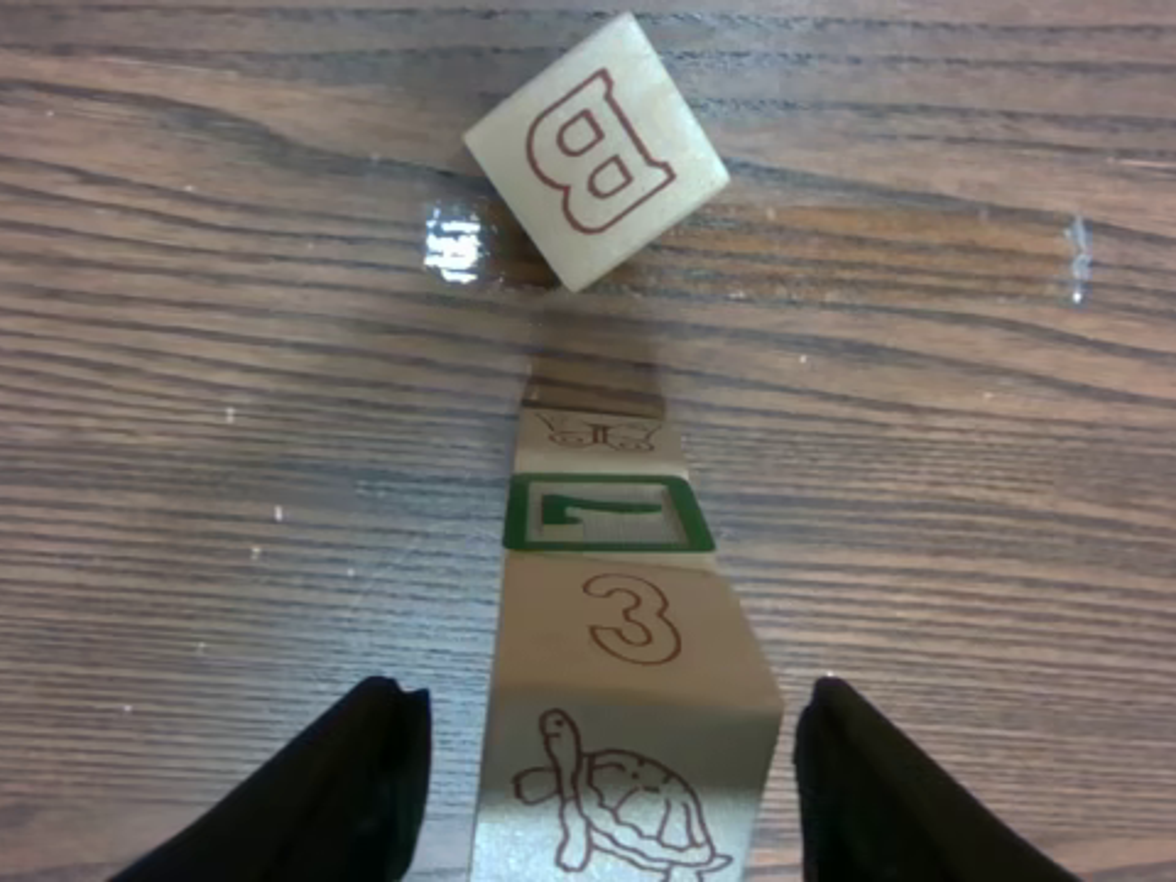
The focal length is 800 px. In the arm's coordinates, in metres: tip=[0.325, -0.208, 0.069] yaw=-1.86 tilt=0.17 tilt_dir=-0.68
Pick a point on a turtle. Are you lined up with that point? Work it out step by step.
Turtle: at (628, 807)
Where the gripper would land: (578, 724)
Gap right in the picture ≈ 0.005 m
Gap up in the picture ≈ 0.000 m
Picture right, in the arm's axes = (cos(yaw), sin(yaw)) = (cos(-1.86), sin(-1.86)) = (-0.285, -0.958)
Picture up, in the arm's axes = (-sin(yaw), cos(yaw)) = (0.958, -0.285)
Move = gap right × picture right + gap up × picture up = 0.005 × (-0.285, -0.958) + 0.000 × (0.958, -0.285) = (-0.001, -0.005) m
Target = tip + move = (0.325, -0.208) + (-0.001, -0.005) = (0.324, -0.213) m
Length of the move = √((-0.001)² + (-0.005)²) = 0.005 m
Lined up (within 0.02 m)? 0.005 < 0.02, so yes
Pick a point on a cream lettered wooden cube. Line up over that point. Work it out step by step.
Cream lettered wooden cube: at (591, 148)
Where the gripper would land: (578, 724)
Gap right in the picture ≈ 0.004 m
Gap up in the picture ≈ 0.067 m
Picture right, in the arm's axes = (cos(yaw), sin(yaw)) = (cos(-1.86), sin(-1.86)) = (-0.285, -0.958)
Picture up, in the arm's axes = (-sin(yaw), cos(yaw)) = (0.958, -0.285)
Move = gap right × picture right + gap up × picture up = 0.004 × (-0.285, -0.958) + 0.067 × (0.958, -0.285) = (0.063, -0.023) m
Target = tip + move = (0.325, -0.208) + (0.063, -0.023) = (0.388, -0.231) m
Length of the move = √(0.063² + (-0.023)²) = 0.067 m
Lined up to begin with (within 0.02 m)? 0.067 ≥ 0.02, so no
